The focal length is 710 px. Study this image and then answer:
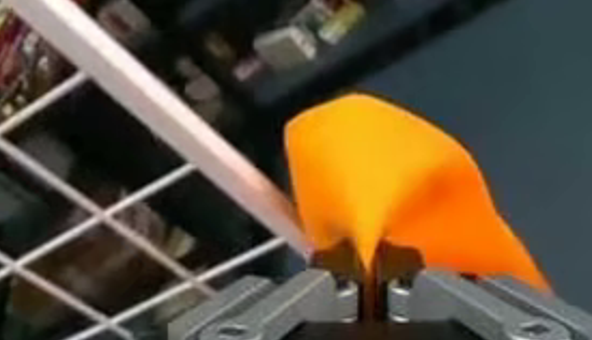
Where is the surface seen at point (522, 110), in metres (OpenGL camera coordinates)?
(0.549, 0.144, -1.686)

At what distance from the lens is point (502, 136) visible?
1.68m

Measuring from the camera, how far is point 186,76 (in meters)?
2.17

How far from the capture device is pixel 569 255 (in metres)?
1.43

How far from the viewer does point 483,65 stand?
72.74 inches

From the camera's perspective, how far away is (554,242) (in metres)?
1.46

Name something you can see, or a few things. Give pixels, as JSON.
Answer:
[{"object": "orange T-shirt", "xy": [392, 188]}]

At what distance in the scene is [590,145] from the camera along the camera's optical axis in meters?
1.52

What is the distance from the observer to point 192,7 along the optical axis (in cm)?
184.8

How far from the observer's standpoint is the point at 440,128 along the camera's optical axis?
183.0 centimetres

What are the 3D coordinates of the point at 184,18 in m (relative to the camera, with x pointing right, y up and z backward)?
(-0.292, 0.398, -1.837)
